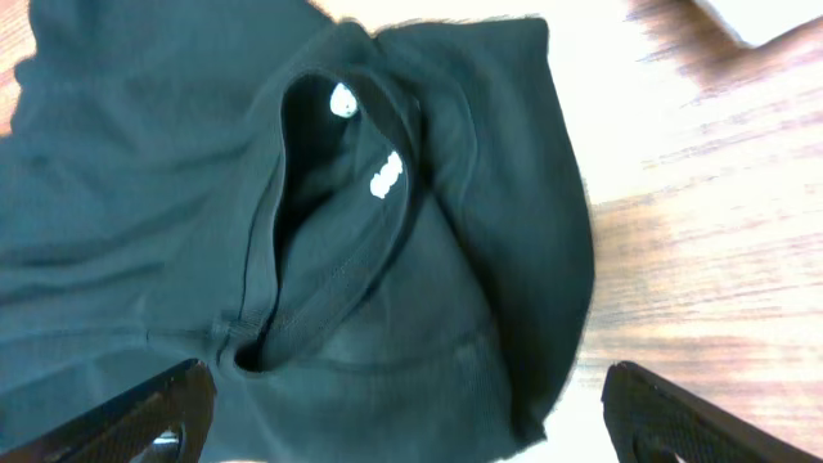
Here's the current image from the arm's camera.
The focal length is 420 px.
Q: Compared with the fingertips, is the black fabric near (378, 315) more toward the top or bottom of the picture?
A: Top
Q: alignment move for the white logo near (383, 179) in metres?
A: Left by 0.009 m / up by 0.022 m
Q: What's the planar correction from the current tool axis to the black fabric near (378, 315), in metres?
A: Left by 0.011 m / down by 0.024 m
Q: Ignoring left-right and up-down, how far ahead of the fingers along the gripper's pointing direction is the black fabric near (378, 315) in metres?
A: 0.058 m
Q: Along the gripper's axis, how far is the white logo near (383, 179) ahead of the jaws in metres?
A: 0.081 m
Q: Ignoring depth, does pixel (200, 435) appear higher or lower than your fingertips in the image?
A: Lower
